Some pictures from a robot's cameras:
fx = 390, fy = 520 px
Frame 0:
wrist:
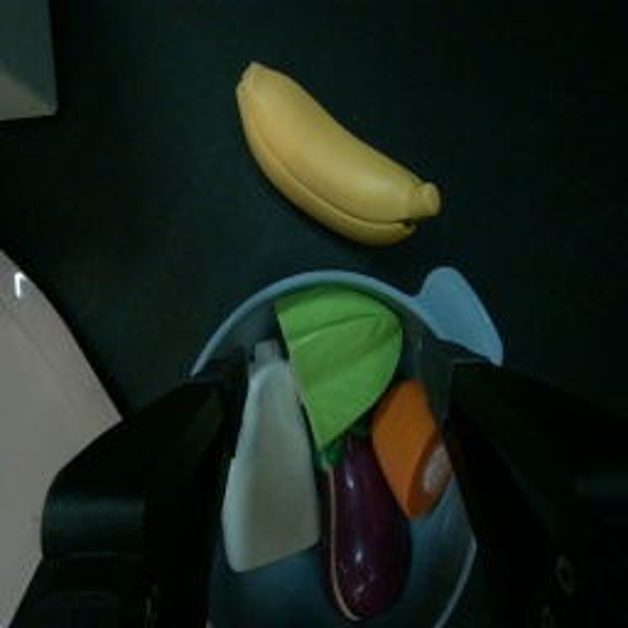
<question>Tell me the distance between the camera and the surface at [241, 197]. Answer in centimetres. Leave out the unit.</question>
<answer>21.6</answer>
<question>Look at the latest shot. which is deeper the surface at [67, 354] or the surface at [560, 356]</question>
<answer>surface at [560, 356]</answer>
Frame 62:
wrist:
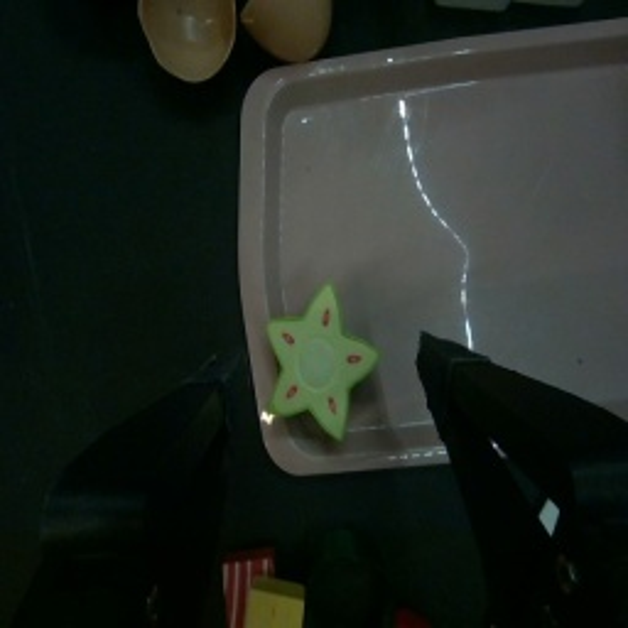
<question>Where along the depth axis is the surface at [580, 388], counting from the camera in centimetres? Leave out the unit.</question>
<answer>21.4</answer>
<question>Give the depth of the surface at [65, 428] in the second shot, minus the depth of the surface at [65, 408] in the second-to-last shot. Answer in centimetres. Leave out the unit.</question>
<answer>3.4</answer>
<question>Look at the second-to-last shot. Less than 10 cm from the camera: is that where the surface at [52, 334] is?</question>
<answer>no</answer>
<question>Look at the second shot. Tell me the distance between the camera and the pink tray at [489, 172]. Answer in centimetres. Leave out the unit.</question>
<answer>22.2</answer>
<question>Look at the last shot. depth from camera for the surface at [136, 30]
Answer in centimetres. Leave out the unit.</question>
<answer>24.5</answer>
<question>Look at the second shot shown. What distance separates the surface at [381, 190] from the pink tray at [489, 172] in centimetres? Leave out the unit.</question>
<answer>6.3</answer>
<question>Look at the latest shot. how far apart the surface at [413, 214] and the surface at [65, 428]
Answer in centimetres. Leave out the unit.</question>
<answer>23.1</answer>
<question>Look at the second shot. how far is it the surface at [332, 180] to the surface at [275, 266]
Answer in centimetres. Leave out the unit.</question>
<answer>5.0</answer>
